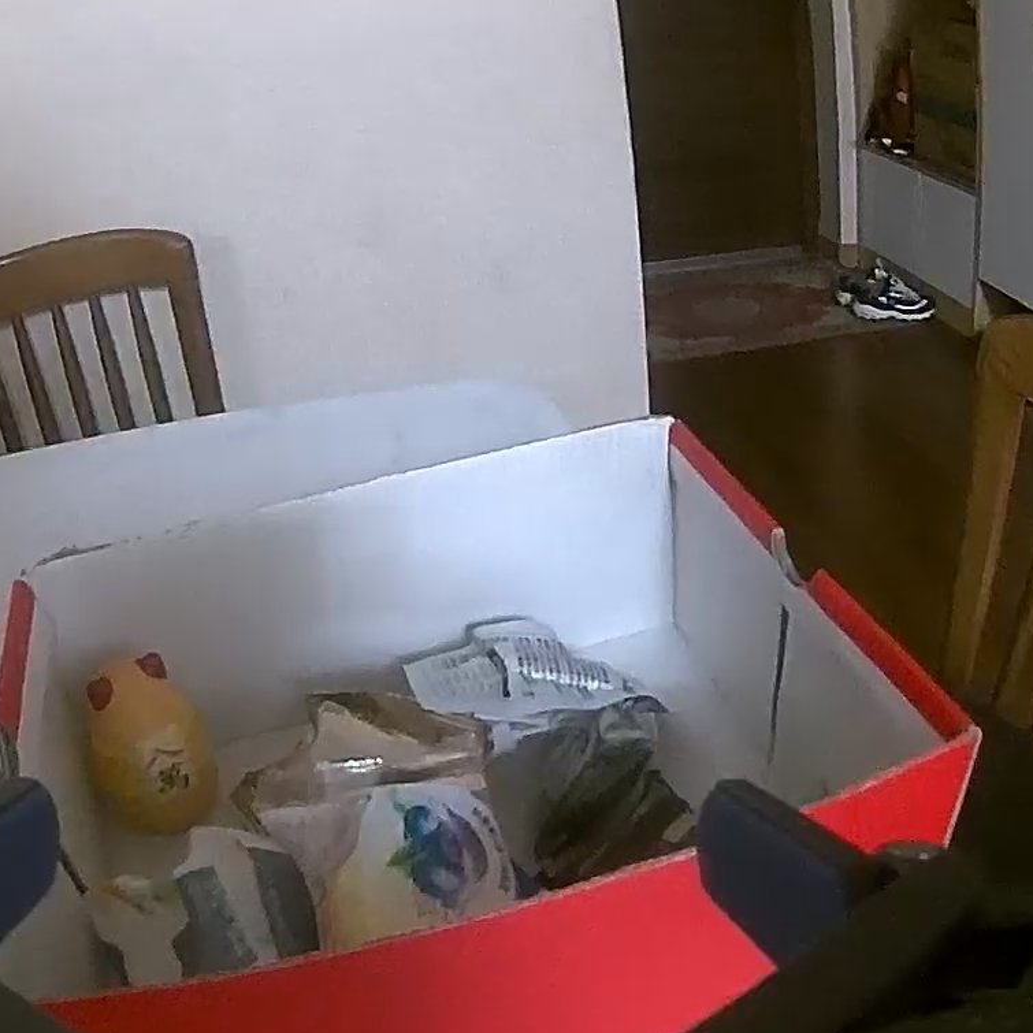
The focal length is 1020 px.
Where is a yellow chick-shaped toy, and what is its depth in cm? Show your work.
Position in the image: (149, 755)
Opposite edges: (89, 761), (206, 732)
Size in pixels = sqrt((206 - 89)**2 + (761 - 732)**2) = 121 px
Real size ~ 4.8 cm
Distance = focal length * real size / size in pixels = 1020 * 4.8 / 121 = 40.5 cm
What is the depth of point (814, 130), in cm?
274.2
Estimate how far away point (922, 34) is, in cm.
217.0
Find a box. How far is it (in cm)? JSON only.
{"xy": [940, 64], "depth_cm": 212.2}
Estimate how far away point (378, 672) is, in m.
0.446
